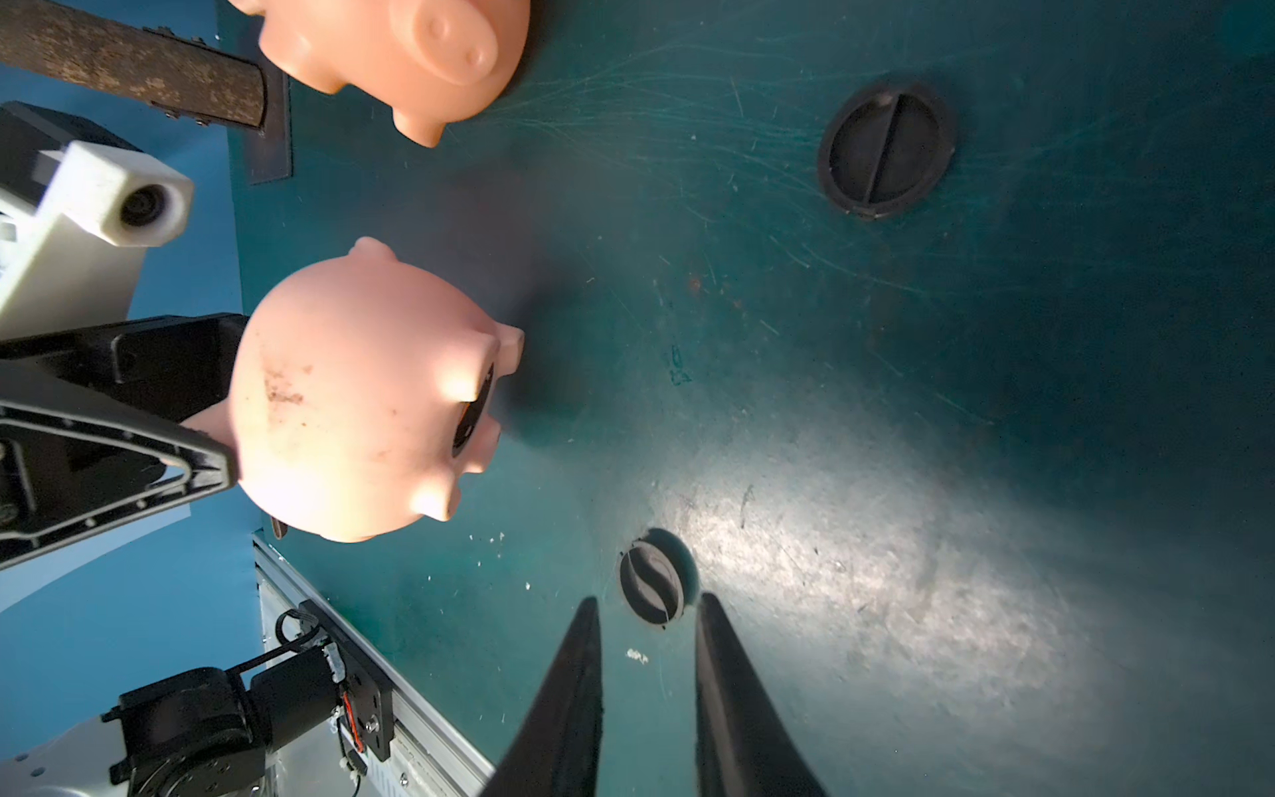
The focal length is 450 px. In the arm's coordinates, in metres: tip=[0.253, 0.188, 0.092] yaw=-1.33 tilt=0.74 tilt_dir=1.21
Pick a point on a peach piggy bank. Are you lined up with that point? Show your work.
Peach piggy bank: at (352, 416)
Going straight down, the gripper lands at: (780, 508)
Error right in the picture ≈ -0.124 m
Error up in the picture ≈ 0.031 m
Picture right, in the arm's axes = (cos(yaw), sin(yaw)) = (cos(-1.33), sin(-1.33)) = (0.238, -0.971)
Picture up, in the arm's axes = (-sin(yaw), cos(yaw)) = (0.971, 0.238)
Move = error right × picture right + error up × picture up = -0.124 × (0.238, -0.971) + 0.031 × (0.971, 0.238) = (0.001, 0.128) m
Target = tip + move = (0.253, 0.188) + (0.001, 0.128) = (0.254, 0.316) m
Distance to move = √(0.001² + 0.128²) = 0.128 m
Lined up (within 0.02 m)? 0.128 ≥ 0.02, so no
